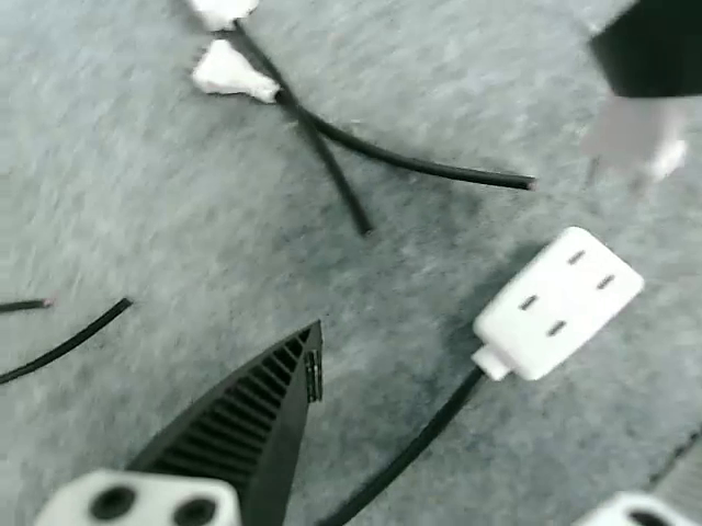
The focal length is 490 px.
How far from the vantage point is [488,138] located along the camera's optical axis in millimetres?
201

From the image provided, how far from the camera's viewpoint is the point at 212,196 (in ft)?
0.74

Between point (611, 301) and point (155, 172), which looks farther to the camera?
point (155, 172)

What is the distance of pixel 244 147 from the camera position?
229 mm

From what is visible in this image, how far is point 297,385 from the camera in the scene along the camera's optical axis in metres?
0.11

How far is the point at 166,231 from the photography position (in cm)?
22.7

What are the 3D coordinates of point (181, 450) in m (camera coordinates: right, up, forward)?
(-0.029, -0.033, 0.087)

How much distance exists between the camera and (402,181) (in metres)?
0.20

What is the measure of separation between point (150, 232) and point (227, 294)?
5.2cm

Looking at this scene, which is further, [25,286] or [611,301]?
[25,286]

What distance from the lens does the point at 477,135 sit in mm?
203

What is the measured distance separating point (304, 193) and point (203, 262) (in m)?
0.05

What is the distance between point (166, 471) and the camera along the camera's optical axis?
0.272 ft

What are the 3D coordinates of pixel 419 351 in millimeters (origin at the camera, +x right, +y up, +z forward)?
(26, -33, 185)

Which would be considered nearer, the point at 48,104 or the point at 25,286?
the point at 25,286

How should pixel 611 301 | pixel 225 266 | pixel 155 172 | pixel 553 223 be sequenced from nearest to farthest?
pixel 611 301 < pixel 553 223 < pixel 225 266 < pixel 155 172

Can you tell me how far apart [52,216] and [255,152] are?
109 millimetres

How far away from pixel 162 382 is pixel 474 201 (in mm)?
147

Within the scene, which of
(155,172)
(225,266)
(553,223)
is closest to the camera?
(553,223)

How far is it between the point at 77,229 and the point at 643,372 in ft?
0.81

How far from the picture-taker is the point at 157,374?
207 mm

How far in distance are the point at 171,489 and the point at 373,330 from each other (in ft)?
0.40

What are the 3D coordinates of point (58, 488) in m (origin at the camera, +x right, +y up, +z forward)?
(-0.121, -0.093, 0.205)
